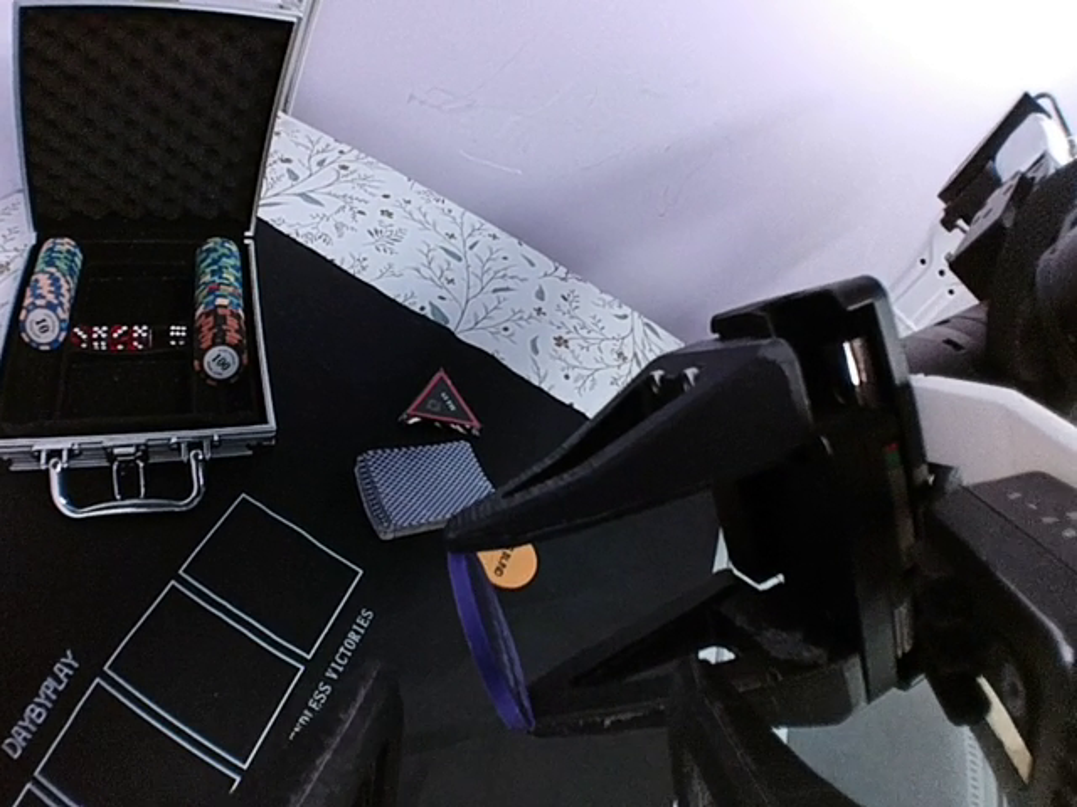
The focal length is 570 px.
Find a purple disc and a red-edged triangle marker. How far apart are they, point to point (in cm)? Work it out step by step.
Purple disc: pixel (483, 649), depth ≈ 10.3 cm
Red-edged triangle marker: pixel (441, 400), depth ≈ 45.9 cm
Offset in the image plane ≈ 7.9 cm
Depth offset = 45.9 - 10.3 = 35.6 cm
Straight-line distance = sqrt(offset in the image plane^2 + depth offset^2) = sqrt(7.9^2 + 35.6^2) = 36.5 cm
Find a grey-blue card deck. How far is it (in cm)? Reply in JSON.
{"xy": [418, 488], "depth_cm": 37.5}
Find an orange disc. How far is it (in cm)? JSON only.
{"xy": [507, 567], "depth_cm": 39.0}
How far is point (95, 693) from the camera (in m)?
0.216
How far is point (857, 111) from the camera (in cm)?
53.1
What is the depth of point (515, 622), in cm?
36.6
